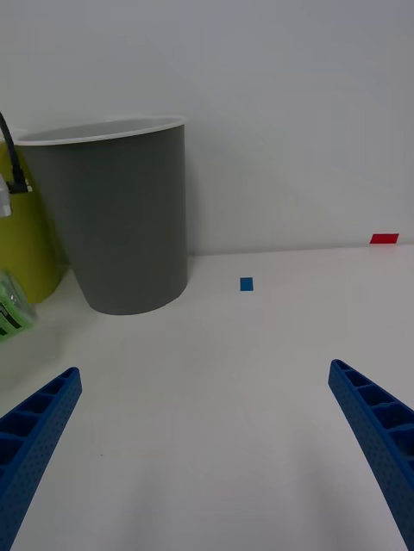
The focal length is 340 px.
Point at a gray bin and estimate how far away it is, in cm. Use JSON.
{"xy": [120, 224], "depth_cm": 40.7}
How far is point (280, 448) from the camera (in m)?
0.282
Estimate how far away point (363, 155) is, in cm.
49.3
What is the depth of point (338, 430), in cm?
28.6
